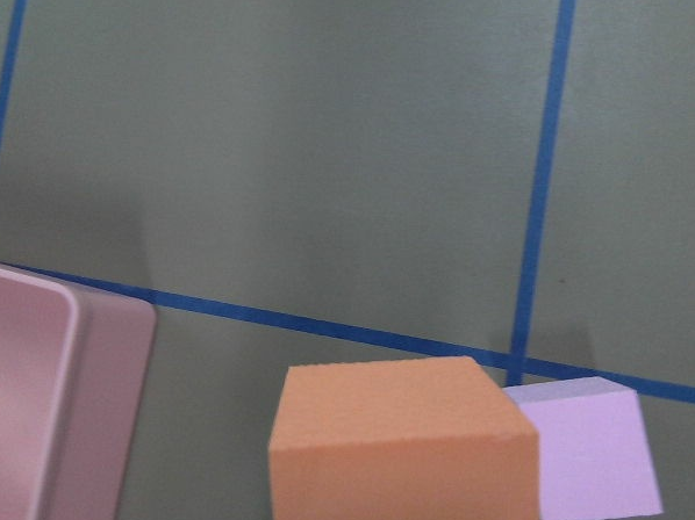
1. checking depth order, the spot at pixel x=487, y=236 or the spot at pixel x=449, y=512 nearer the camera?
The spot at pixel x=449, y=512.
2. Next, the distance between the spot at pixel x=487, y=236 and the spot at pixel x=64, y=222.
About 11.8 inches.
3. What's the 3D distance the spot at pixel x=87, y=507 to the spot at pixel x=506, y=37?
About 15.6 inches.
